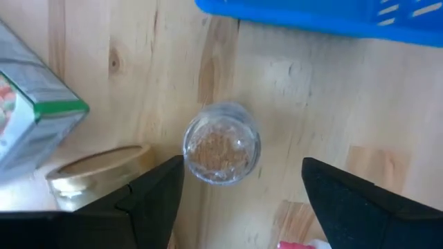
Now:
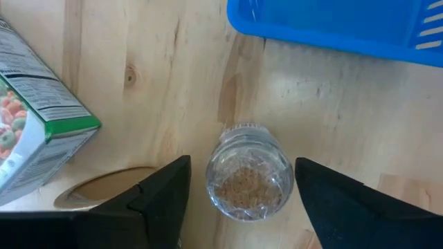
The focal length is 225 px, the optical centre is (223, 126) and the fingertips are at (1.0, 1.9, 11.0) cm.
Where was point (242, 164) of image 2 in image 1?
[213, 132]
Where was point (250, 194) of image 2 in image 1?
[221, 158]
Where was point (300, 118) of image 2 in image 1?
[274, 96]
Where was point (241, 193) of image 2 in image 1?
[213, 157]
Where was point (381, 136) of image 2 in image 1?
[348, 110]
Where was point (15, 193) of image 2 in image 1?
[9, 173]
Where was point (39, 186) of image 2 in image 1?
[32, 169]
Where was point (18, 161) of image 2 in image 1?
[10, 140]
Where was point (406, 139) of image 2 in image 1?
[371, 112]
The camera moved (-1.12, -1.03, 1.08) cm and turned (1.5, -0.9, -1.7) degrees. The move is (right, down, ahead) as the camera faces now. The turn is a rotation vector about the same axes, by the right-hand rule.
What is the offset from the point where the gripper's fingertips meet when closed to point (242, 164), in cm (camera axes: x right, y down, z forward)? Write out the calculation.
Same point in image 1: (213, 132)
Lens distortion: small
With the camera's turn undone = (213, 132) rotated by (-1.5, 0.9, 1.7) degrees = (216, 138)
Shift in x = 216 - 242 = -26 px
Pixels from centre = 216 - 223 = -7 px
Depth = (focal length × move right - pixels from centre × move ahead) / shift = (225 × (-1.12) - (-7) × 1.08) / (-26) = (-252 - (-7.56)) / (-26) = -244.44 / (-26) = 9.4 cm
Right of the camera = (x - centre x) × depth / focal length = (242 - 223) × 9.4 / 225 = 0.8 cm
Down from the camera = (y - centre y) × depth / focal length = (164 - 126) × 9.4 / 225 = 1.6 cm
From the fingertips = (right, down, depth) - fingertips = (0.8, 1.6, 9.4) - (1.0, 1.9, 11.0) = (-0.2, -0.3, -1.6) cm
If I closed now, would that point be between the fingertips? yes
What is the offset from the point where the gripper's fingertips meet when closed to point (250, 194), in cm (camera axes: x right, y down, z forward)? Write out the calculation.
Same point in image 1: (221, 158)
Lens distortion: small
With the camera's turn undone = (221, 158) rotated by (-1.5, 0.9, 1.7) degrees = (223, 164)
Shift in y = 164 - 194 = -30 px
Pixels from centre = 164 - 126 = 38 px
Depth = (focal length × move down - pixels from centre × move ahead) / shift = (225 × (-1.03) - 38 × 1.08) / (-30) = (-231.75 - 41.04) / (-30) = -272.79 / (-30) = 9.1 cm
Right of the camera = (x - centre x) × depth / focal length = (250 - 223) × 9.1 / 225 = 1.1 cm
Down from the camera = (y - centre y) × depth / focal length = (194 - 126) × 9.1 / 225 = 2.8 cm
From the fingertips = (right, down, depth) - fingertips = (1.1, 2.8, 9.1) - (1.0, 1.9, 11.0) = (0.1, 0.9, -1.9) cm
If I closed now, would that point be between the fingertips? yes
